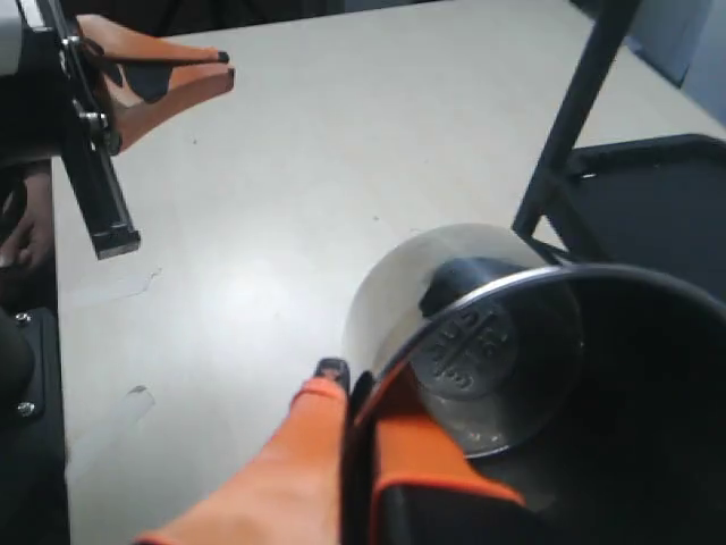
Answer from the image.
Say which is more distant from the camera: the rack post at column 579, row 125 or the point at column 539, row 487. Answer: rack post at column 579, row 125
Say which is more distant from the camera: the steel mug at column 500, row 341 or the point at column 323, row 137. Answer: point at column 323, row 137
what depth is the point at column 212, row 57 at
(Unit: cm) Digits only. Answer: 29.9
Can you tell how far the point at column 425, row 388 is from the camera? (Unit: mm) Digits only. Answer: 154
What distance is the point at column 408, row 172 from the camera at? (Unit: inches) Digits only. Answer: 21.8
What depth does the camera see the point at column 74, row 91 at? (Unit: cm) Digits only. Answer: 25.4
